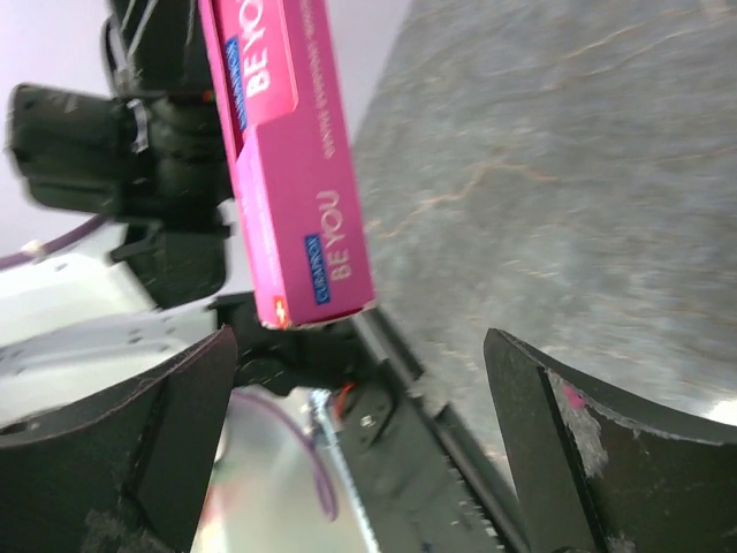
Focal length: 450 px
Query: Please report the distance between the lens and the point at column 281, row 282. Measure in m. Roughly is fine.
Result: 0.14 m
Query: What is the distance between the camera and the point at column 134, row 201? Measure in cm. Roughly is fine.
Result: 28 cm
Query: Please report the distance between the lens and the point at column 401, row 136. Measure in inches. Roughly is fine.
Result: 20 in
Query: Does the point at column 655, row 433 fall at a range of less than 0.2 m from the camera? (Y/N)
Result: Y
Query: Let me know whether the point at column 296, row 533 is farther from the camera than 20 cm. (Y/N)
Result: Y
